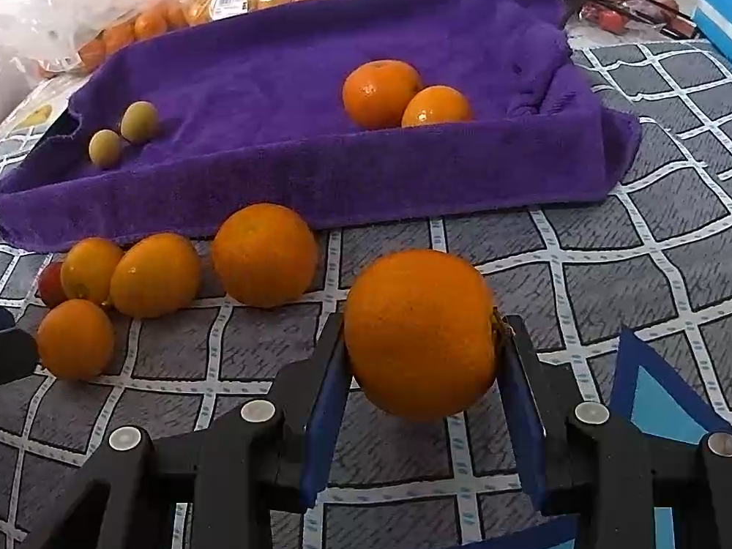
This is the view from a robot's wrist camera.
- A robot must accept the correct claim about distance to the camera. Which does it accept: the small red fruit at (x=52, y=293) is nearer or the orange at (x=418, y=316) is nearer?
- the orange is nearer
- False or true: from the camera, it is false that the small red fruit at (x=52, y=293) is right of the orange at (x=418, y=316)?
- true
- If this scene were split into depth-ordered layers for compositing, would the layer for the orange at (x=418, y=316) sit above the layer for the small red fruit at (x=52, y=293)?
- yes
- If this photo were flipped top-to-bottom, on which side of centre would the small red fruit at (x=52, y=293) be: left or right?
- left
